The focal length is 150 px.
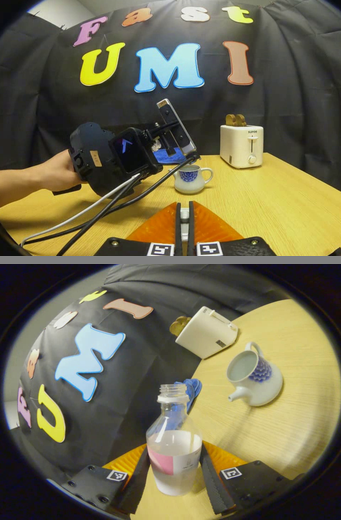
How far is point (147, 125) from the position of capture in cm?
74.7

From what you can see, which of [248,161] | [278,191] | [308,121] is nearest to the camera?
[278,191]

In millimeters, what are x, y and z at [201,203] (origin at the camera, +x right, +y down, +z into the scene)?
(65, 182, 278)

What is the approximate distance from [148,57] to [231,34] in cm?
51.6

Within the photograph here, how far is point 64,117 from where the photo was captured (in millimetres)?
792

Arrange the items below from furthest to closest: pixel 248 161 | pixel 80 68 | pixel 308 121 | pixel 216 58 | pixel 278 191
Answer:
pixel 80 68 > pixel 216 58 > pixel 308 121 > pixel 248 161 > pixel 278 191

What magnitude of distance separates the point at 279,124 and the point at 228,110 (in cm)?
29.4

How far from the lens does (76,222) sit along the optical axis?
189 mm

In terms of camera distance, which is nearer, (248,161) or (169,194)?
(169,194)

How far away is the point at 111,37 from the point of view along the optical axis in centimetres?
76.5

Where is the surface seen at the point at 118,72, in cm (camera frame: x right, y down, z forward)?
(-29.5, -35.5, 74.6)

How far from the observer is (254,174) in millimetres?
395

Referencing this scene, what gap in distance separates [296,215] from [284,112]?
64.6 cm

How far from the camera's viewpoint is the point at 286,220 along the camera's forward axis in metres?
0.15

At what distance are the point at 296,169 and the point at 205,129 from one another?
466 millimetres

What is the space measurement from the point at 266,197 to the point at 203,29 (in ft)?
3.14

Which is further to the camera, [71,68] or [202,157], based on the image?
[71,68]

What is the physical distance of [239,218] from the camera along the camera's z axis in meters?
0.20

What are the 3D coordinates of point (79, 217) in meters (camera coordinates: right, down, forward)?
(-0.192, 0.197, 0.207)

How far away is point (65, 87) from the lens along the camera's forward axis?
2.565 ft

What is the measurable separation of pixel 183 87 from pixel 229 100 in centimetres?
24.4

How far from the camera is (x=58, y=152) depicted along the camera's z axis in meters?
0.79

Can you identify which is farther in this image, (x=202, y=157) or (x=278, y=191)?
(x=202, y=157)
